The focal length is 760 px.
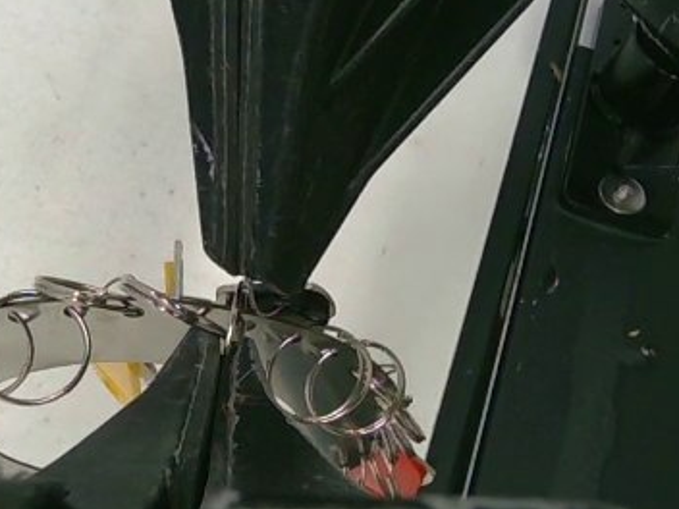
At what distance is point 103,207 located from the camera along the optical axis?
45.1 cm

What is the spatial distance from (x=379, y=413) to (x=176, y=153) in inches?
13.41

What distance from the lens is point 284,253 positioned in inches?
5.22

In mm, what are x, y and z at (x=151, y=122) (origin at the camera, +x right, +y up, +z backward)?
(-123, 86, -486)

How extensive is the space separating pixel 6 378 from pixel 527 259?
38.1 cm

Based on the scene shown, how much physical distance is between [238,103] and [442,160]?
0.40 meters

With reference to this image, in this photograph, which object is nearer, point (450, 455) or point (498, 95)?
point (450, 455)

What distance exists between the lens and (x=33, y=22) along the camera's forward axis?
509 millimetres

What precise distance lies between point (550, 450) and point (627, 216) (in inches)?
6.41

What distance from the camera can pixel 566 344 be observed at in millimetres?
460

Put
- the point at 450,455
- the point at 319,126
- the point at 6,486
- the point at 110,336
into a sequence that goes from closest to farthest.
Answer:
1. the point at 6,486
2. the point at 319,126
3. the point at 110,336
4. the point at 450,455

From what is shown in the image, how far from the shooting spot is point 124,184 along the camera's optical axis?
462 mm

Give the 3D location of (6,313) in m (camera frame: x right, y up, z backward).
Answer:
(-0.066, -0.012, -0.143)

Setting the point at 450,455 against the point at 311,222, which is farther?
the point at 450,455

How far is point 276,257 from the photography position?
13.2cm

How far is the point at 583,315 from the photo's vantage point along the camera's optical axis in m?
0.47

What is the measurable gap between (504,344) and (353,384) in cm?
30.4

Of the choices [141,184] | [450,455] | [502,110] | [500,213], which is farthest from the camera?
[502,110]

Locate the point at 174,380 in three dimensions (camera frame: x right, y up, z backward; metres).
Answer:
(-0.025, -0.019, -0.111)

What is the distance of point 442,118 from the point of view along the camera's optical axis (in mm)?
526

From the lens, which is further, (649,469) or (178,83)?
(178,83)

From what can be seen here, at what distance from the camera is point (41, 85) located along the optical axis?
48.6 centimetres

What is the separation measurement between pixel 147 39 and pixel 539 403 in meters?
0.35
